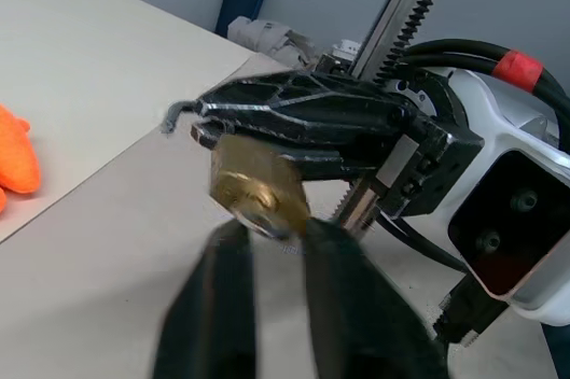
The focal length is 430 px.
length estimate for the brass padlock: 27 millimetres
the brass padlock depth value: 89 millimetres
